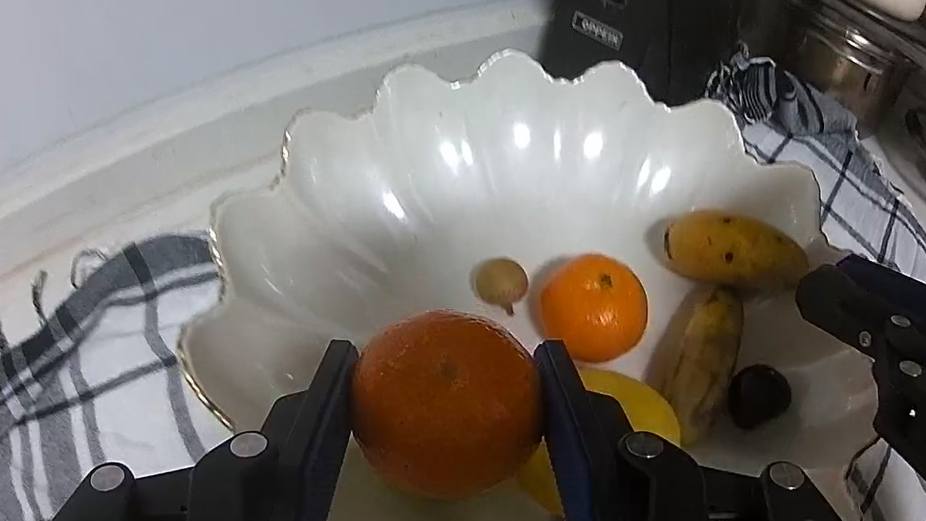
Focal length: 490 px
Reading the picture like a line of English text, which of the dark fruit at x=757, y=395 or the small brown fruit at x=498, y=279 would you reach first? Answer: the small brown fruit
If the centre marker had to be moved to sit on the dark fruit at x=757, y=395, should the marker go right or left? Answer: right
